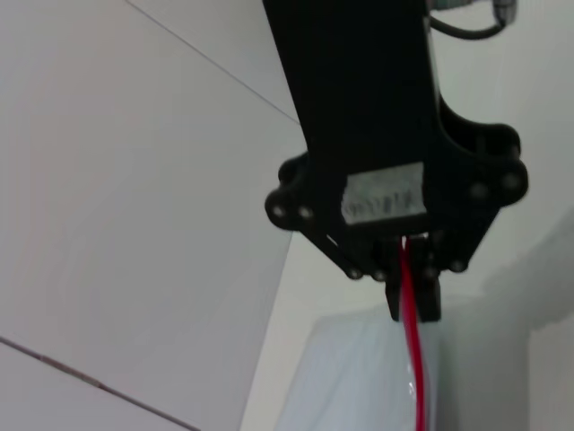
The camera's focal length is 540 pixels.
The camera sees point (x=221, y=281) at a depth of 25 in.
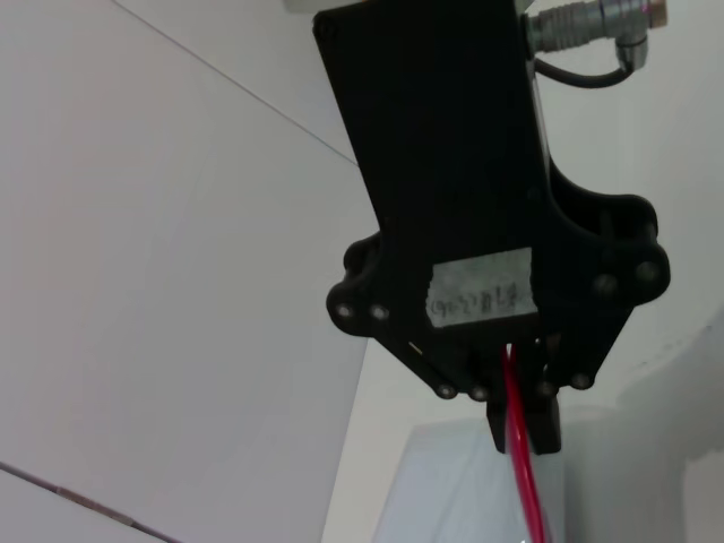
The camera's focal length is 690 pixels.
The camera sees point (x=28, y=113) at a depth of 22 in.
